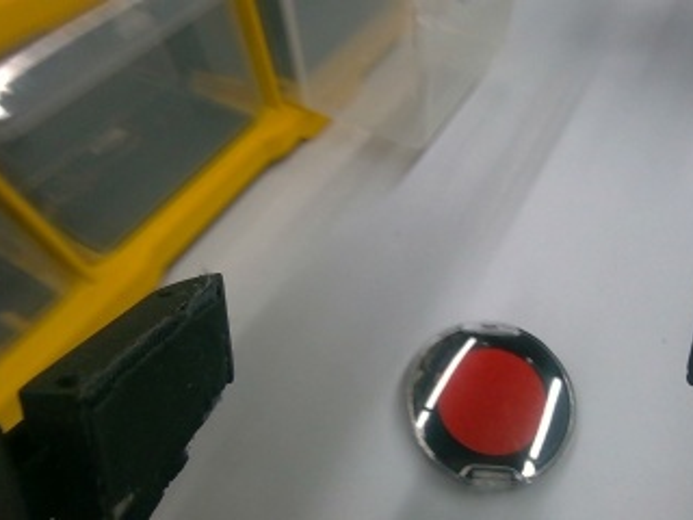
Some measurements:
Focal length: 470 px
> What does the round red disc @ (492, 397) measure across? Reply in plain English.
Around 1.4 in across.
